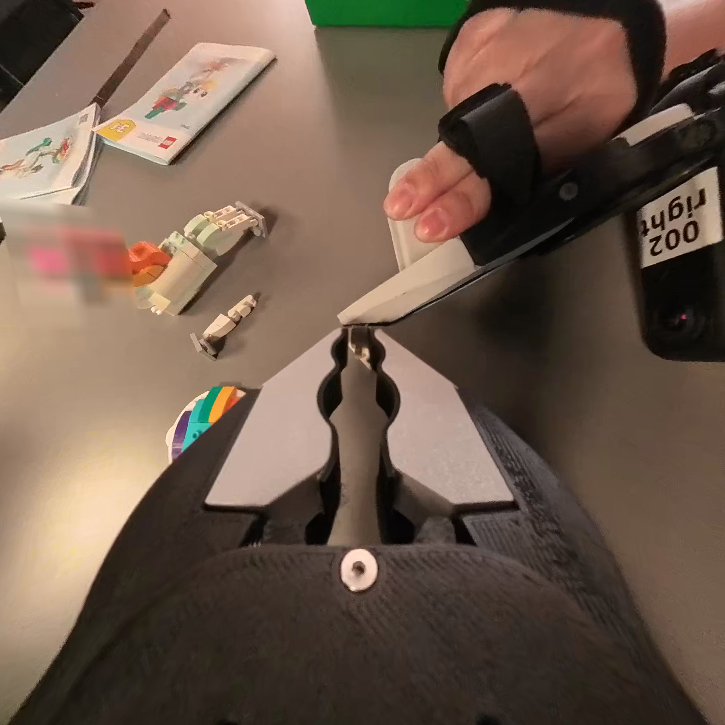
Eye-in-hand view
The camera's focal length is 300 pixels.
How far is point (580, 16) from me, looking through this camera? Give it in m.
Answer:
approximately 0.110 meters
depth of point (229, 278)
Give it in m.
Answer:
approximately 0.235 meters
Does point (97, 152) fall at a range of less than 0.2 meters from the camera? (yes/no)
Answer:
no
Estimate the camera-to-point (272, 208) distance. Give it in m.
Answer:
approximately 0.253 meters
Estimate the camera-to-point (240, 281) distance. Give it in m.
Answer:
approximately 0.232 meters
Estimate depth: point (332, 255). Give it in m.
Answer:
approximately 0.225 meters
